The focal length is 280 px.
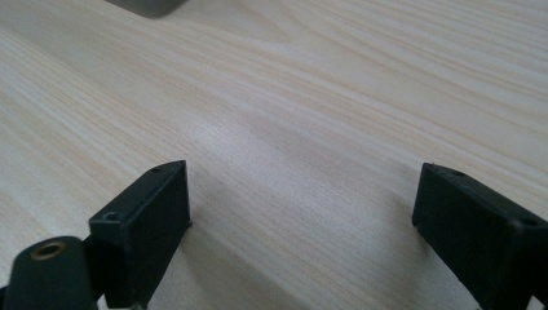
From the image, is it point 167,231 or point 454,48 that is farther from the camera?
point 454,48

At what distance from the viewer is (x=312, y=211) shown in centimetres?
10.5

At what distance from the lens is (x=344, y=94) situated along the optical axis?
0.131 metres

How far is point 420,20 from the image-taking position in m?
0.157

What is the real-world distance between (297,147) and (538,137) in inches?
4.09

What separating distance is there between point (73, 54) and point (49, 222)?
0.290ft

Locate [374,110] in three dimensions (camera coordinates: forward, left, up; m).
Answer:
(0.127, -0.046, 0.020)

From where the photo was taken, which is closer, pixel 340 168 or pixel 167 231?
pixel 167 231

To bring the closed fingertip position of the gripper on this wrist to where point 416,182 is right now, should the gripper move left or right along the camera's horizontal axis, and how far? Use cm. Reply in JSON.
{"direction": "right", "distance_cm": 4.8}

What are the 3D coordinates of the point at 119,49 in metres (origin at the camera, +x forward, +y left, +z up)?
(0.144, 0.079, 0.054)

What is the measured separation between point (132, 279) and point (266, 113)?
85 mm

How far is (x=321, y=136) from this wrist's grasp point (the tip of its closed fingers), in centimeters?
2.0

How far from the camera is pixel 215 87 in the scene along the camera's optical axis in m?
0.132

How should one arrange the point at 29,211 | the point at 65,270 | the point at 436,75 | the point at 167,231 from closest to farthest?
the point at 65,270 < the point at 167,231 < the point at 29,211 < the point at 436,75

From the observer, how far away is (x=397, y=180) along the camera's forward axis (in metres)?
0.111

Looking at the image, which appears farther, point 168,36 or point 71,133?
point 168,36

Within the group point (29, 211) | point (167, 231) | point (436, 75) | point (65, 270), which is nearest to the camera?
point (65, 270)

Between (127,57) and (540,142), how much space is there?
0.637 feet

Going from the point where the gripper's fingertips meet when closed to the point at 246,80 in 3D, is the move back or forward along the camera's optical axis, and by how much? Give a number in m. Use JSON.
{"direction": "forward", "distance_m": 0.022}

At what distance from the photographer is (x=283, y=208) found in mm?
105

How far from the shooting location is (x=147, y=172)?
0.249ft

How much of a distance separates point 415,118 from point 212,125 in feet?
0.295

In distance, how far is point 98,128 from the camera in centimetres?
12.1

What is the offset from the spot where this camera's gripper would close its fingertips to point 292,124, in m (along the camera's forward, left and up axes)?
(0.010, 0.000, 0.020)

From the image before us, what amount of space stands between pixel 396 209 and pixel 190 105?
0.097 m

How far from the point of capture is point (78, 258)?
5.1 cm

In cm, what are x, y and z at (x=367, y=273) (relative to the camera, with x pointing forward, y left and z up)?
(9.4, -3.2, -4.0)
